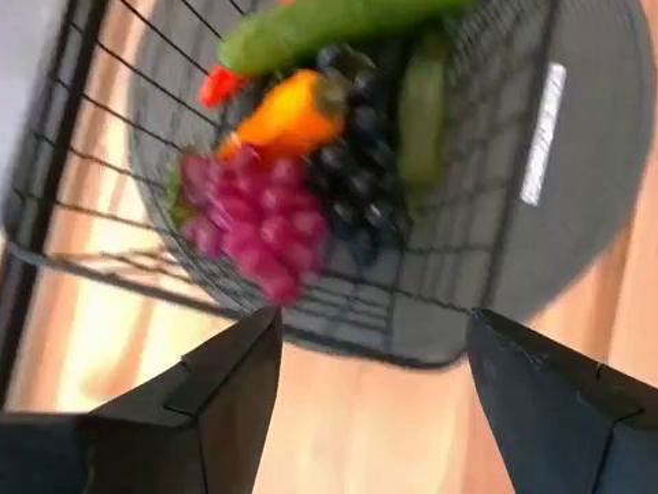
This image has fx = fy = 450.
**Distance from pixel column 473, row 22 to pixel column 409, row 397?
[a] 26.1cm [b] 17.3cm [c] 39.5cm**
a

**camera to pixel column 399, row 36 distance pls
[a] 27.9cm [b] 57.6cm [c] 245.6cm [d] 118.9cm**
a

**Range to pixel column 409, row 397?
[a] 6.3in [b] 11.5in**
b

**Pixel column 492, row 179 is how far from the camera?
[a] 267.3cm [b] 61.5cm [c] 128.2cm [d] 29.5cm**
d

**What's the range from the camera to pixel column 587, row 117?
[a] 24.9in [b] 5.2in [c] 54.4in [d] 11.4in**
d

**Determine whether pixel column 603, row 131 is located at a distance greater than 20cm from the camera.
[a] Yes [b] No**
a

